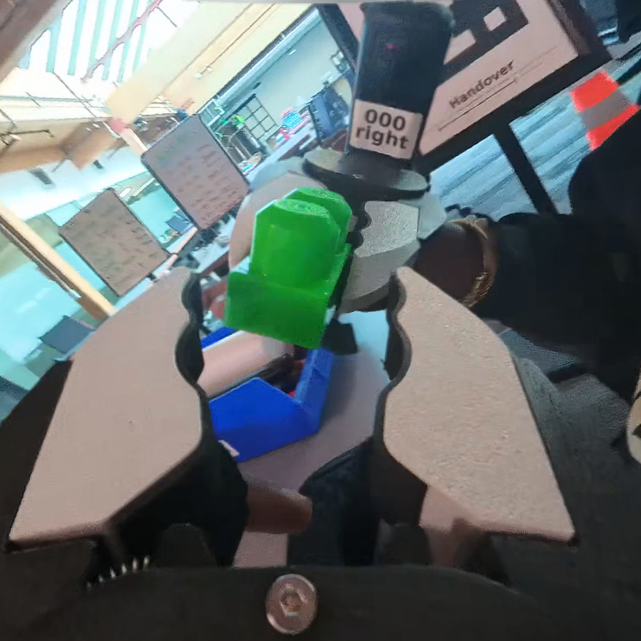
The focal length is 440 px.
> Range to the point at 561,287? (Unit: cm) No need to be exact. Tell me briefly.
The camera is separated from the point at 561,287 by 34 centimeters.
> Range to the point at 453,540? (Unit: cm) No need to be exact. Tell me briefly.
The camera is separated from the point at 453,540 by 7 centimeters.
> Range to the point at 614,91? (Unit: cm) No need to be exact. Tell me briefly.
The camera is separated from the point at 614,91 by 121 centimeters.
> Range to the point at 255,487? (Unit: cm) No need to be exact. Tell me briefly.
The camera is separated from the point at 255,487 by 21 centimeters.
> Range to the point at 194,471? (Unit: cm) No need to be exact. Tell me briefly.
The camera is separated from the point at 194,471 by 7 centimeters.
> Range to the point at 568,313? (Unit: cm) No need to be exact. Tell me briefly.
The camera is separated from the point at 568,313 by 34 centimeters.
